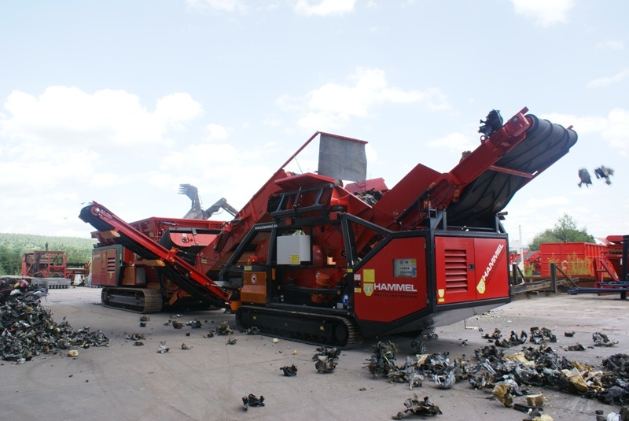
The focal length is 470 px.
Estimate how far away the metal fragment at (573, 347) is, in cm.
903.2
